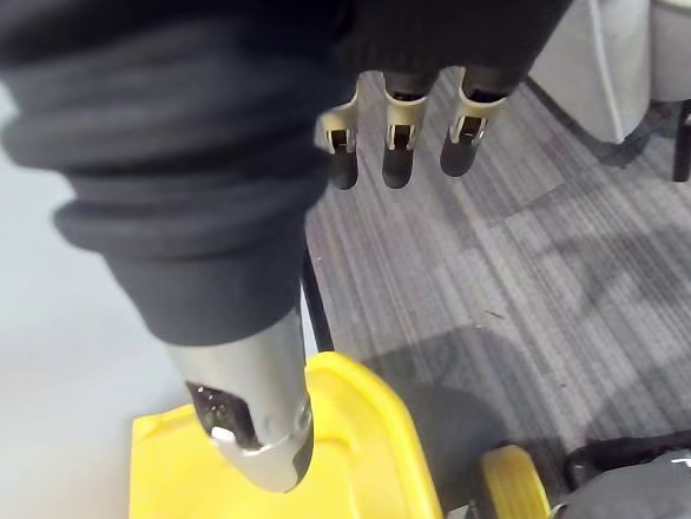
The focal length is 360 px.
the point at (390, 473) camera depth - 223 millimetres
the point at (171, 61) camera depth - 39 millimetres
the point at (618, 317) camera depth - 517 millimetres
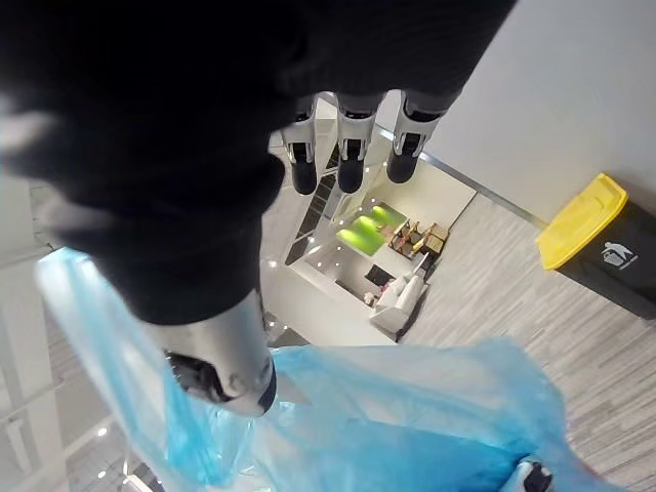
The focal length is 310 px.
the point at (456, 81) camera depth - 72 millimetres
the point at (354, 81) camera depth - 60 millimetres
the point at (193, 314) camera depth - 62 millimetres
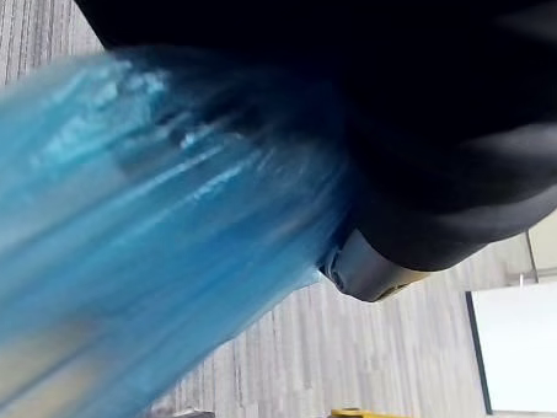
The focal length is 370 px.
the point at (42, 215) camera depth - 76 millimetres
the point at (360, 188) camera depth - 79 millimetres
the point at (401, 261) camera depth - 85 millimetres
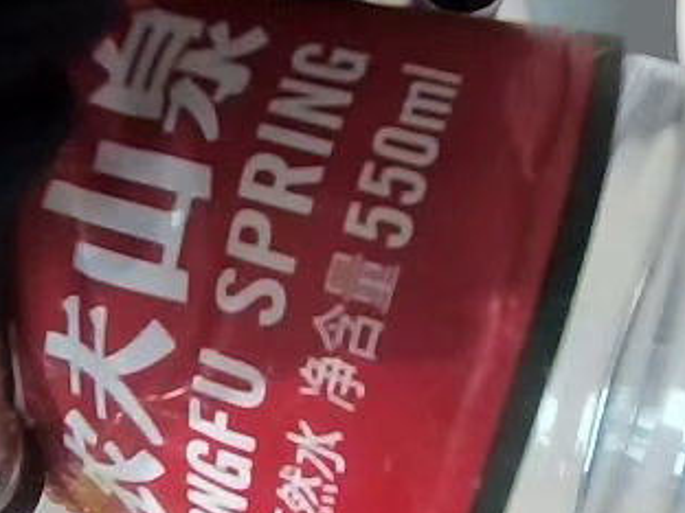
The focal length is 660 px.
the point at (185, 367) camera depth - 72 millimetres
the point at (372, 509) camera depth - 71 millimetres
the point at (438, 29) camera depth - 78 millimetres
